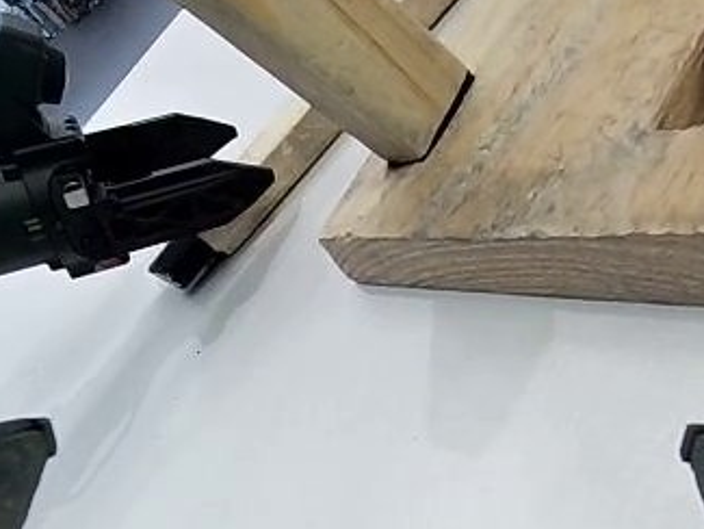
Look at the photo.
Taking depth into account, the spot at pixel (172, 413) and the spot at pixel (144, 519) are 4.9 cm apart.
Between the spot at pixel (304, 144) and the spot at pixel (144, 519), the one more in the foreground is the spot at pixel (144, 519).
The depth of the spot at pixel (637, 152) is 15.6 cm.
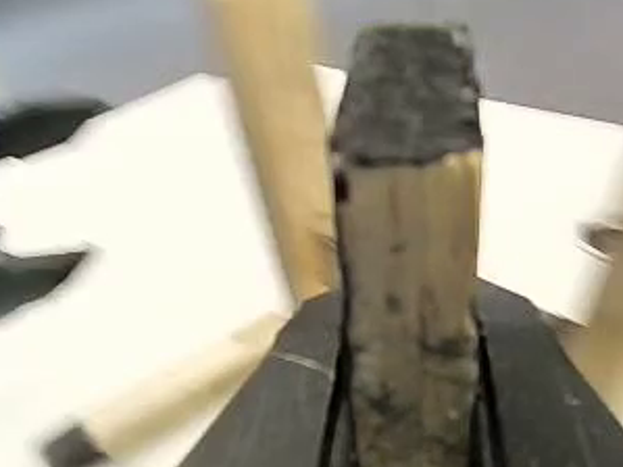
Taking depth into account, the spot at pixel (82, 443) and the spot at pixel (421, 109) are 35.1 cm apart.
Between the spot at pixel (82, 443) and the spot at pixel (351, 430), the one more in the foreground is the spot at pixel (351, 430).
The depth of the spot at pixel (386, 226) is 6.0 cm.
